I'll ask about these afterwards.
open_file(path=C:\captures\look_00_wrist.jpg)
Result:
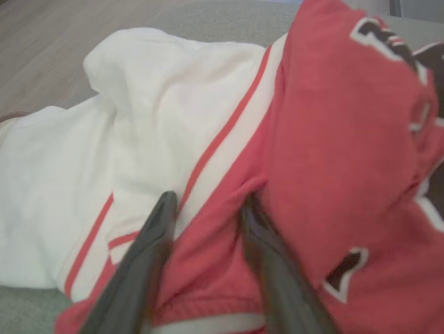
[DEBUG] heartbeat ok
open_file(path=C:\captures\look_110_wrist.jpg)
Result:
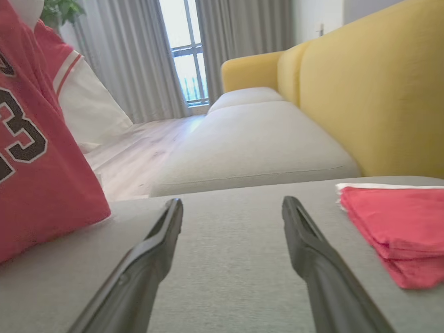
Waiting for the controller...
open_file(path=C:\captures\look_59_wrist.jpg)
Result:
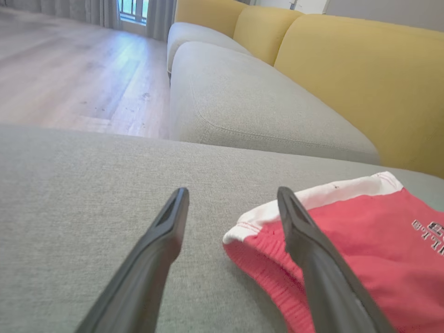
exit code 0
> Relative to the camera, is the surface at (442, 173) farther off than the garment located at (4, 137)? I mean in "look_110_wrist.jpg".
yes
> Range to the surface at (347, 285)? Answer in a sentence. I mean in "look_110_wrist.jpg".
That's 6.2 cm.
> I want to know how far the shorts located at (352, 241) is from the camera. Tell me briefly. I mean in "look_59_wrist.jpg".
Looks like 16.6 cm.
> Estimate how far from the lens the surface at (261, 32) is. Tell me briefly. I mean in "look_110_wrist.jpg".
335.0 cm, roughly.
